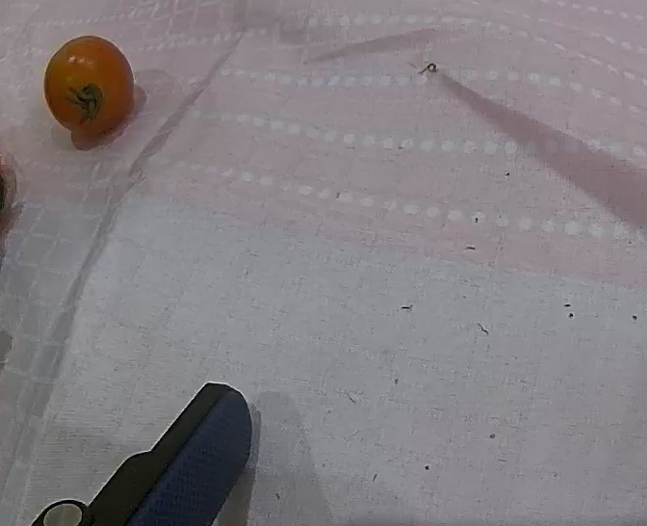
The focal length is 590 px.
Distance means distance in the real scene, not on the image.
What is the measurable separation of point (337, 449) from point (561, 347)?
0.048 meters

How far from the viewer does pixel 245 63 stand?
17.6 cm

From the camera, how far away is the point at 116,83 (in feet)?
0.556

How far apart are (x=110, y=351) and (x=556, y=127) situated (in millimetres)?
117

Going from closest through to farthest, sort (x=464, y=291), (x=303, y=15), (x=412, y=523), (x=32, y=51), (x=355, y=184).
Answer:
1. (x=412, y=523)
2. (x=464, y=291)
3. (x=355, y=184)
4. (x=303, y=15)
5. (x=32, y=51)

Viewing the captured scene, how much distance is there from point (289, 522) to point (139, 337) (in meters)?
0.054

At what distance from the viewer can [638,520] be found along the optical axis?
8.7 cm

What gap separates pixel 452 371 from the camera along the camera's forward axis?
11.2 cm

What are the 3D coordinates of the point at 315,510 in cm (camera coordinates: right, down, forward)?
(-0.4, 4.6, 10.5)

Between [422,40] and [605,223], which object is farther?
[422,40]

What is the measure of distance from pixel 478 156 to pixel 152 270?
8.3 centimetres

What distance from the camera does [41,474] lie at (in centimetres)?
12.2

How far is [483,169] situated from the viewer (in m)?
0.132

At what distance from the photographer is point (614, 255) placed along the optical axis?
0.113 meters

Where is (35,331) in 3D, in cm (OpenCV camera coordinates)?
(-7.9, 1.9, 14.5)

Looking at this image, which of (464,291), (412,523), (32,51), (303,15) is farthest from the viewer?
(32,51)

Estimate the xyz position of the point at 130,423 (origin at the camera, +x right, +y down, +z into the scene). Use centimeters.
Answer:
(-4.4, 3.4, 12.2)

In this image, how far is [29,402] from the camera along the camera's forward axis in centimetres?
13.4

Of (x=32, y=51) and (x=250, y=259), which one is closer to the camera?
(x=250, y=259)

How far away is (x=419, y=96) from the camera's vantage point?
0.147 m

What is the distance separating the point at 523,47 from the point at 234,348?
10.8cm

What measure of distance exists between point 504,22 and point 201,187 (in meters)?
0.098
